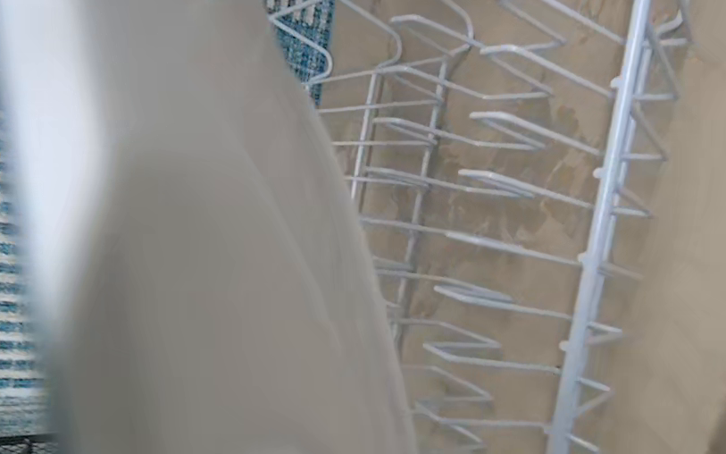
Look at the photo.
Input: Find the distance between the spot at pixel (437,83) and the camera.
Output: About 428 millimetres.
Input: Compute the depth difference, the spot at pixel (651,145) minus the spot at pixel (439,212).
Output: -125 millimetres, approximately.
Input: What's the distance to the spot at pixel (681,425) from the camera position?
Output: It's roughly 252 millimetres from the lens.
